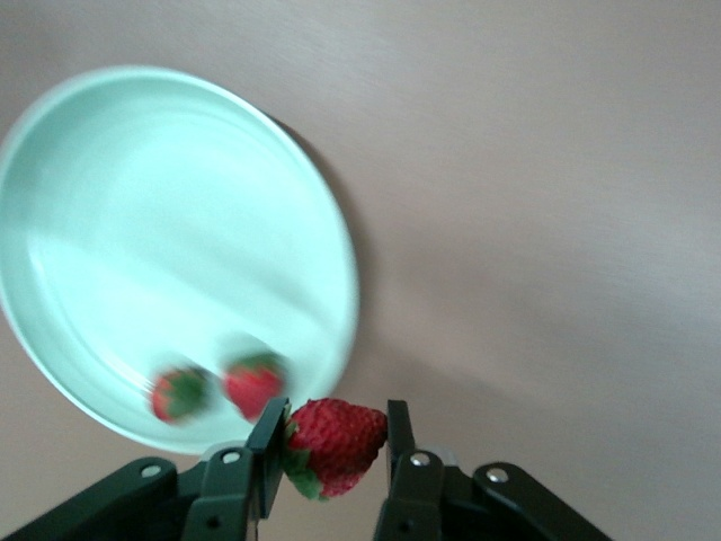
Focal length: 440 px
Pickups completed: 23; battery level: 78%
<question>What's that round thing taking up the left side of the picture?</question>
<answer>It's a plate.</answer>
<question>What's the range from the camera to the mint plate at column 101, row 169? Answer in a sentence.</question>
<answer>The range from the camera to the mint plate at column 101, row 169 is 23 cm.</answer>
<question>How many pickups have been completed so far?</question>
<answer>23 pickups have been completed so far.</answer>
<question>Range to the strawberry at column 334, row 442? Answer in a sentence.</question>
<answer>The strawberry at column 334, row 442 is at a depth of 13 cm.</answer>
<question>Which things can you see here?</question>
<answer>A plate, three strawberries and a gripper</answer>
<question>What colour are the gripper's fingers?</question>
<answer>The gripper's fingers are black.</answer>
